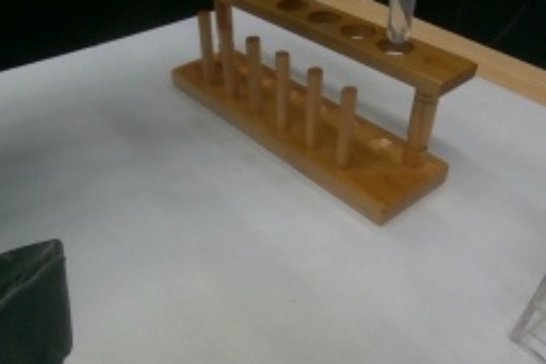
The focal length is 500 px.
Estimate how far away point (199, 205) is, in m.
0.327
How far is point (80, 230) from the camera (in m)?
0.313
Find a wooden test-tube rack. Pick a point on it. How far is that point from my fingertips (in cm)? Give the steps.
Where the fingertips would meet: pixel (297, 260), depth ≈ 11.2 cm
Wooden test-tube rack: pixel (378, 169), depth ≈ 32.4 cm
Forward = object depth - fingertip depth = 32.4 - 11.2 = 21.2 cm
Right of the fingertips ≈ 7.0 cm
Down from the fingertips ≈ -4.7 cm
Total distance = √(forward² + right² + down²) = √(21.2² + 7.0² + (-4.7)²) = 22.8 cm
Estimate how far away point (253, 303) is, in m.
0.269
